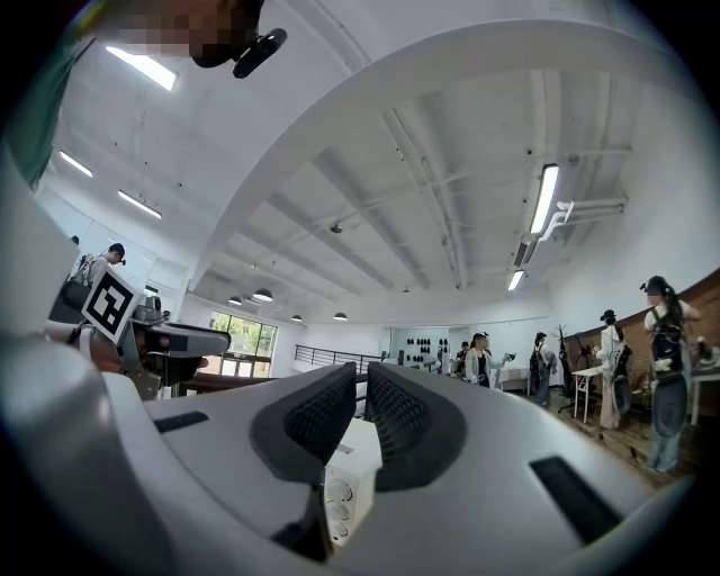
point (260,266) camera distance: 5548 millimeters.
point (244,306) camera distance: 7016 millimeters.
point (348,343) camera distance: 6994 millimeters.
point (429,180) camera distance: 2021 millimeters.
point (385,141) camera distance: 1819 millimeters.
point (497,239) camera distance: 3068 millimeters.
